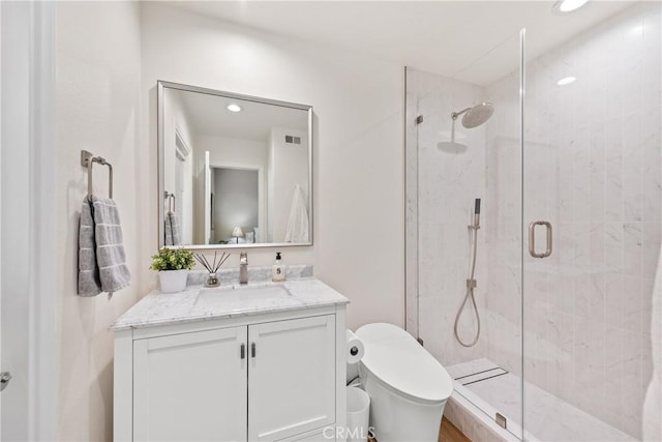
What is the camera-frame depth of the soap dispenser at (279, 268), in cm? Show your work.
Edge pixels: (278, 251), (278, 281)
Physical span across the view ≈ 18.2 cm
Apparent span = 281 - 251 = 30 px
Focal length ≈ 270 px
Depth = focal length × physical span / apparent span = 270 × 18.2 / 30 = 163.8 cm
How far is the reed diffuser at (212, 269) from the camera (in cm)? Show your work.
Edge pixels: (215, 250), (215, 286)
Physical span across the view ≈ 21.0 cm
Apparent span = 286 - 250 = 36 px
Depth = focal length × physical span / apparent span = 270 × 21.0 / 36 = 157.5 cm
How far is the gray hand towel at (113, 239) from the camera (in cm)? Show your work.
Edge pixels: (98, 197), (115, 292)
Physical span across the view ≈ 33.1 cm
Apparent span = √((115 - 98)² + (292 - 197)²) = 97 px
Depth = focal length × physical span / apparent span = 270 × 33.1 / 97 = 92.1 cm
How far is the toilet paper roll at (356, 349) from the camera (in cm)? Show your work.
Edge pixels: (350, 329), (351, 364)
Physical span across the view ≈ 18.4 cm
Apparent span = √((351 - 350)² + (364 - 329)²) = 35 px
Depth = focal length × physical span / apparent span = 270 × 18.4 / 35 = 141.9 cm
